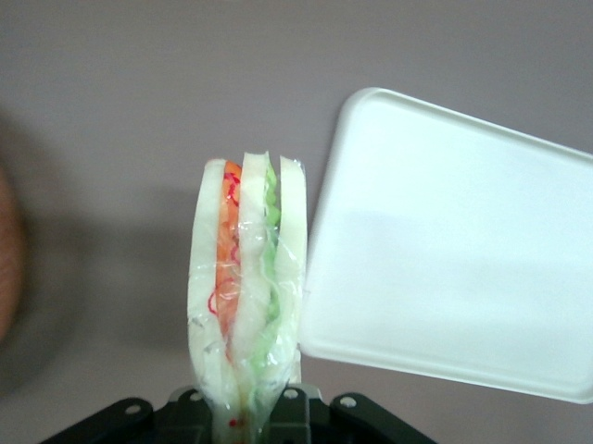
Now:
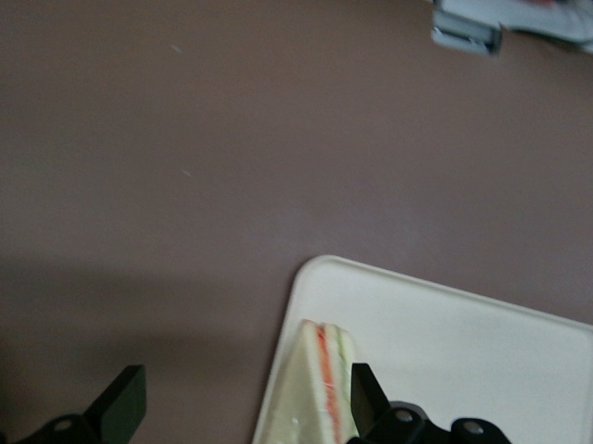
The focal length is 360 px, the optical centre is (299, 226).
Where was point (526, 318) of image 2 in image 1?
[573, 165]
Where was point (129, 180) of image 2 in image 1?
[163, 13]
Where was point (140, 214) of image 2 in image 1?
[177, 50]
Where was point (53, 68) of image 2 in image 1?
out of view
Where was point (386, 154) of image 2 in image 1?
out of view
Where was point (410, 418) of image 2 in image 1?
on the gripper
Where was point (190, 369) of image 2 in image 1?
hidden
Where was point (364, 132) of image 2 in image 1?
out of view
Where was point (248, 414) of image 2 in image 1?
hidden
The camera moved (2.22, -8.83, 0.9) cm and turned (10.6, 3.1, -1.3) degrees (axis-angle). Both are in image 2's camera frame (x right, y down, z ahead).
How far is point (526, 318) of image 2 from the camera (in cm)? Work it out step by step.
Match in image 1: (573, 165)
Lens distortion: small
With the camera's turn undone = (573, 165) rotated by (-10.6, -3.1, 1.3) degrees = (541, 239)
Shift in y = 239 - 318 = -79 px
Pixels from centre = 239 - 226 = 13 px
Depth = (focal length * move down - pixels from centre * move ahead) / shift = (360 * (-8.83) - 13 * 0.9) / (-79) = (-3178.8 - 11.7) / (-79) = -3190.5 / (-79) = 40.4 cm
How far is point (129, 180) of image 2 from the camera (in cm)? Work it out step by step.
Match in image 1: (163, 13)
Lens distortion: small
With the camera's turn undone = (163, 13) rotated by (-10.6, -3.1, 1.3) degrees = (157, 89)
Shift in y = 89 - 180 = -91 px
Pixels from centre = 89 - 226 = -137 px
Depth = (focal length * move down - pixels from centre * move ahead) / shift = (360 * (-8.83) - (-137) * 0.9) / (-91) = (-3178.8 - (-123.3)) / (-91) = -3055.5 / (-91) = 33.6 cm
